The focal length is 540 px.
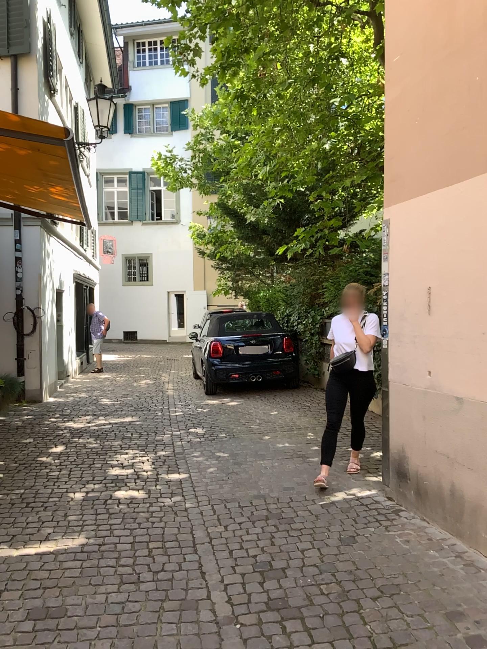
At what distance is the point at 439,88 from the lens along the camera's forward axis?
11.1 feet

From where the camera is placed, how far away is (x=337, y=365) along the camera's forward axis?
4461mm

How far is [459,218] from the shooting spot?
3.23m

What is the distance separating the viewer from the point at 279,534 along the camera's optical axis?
3.44m

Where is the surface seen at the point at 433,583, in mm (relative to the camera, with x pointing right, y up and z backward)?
(975, -1343, -2791)

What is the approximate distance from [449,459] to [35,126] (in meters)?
3.58

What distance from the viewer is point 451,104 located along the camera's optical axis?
10.7ft

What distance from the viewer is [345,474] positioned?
453 cm

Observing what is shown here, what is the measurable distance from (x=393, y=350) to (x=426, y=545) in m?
1.35

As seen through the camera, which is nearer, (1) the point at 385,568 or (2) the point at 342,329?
(1) the point at 385,568

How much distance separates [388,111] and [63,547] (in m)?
3.71

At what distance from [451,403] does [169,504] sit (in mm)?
2124

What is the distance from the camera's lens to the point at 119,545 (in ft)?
10.9

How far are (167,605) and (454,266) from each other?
248 cm

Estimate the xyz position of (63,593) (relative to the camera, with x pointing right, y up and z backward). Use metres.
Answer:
(-0.92, -1.38, -2.76)

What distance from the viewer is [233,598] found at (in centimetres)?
272

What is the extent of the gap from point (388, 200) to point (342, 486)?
7.35 ft

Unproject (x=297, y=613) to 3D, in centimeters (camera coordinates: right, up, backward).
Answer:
(25, -139, -258)

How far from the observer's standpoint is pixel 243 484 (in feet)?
14.5
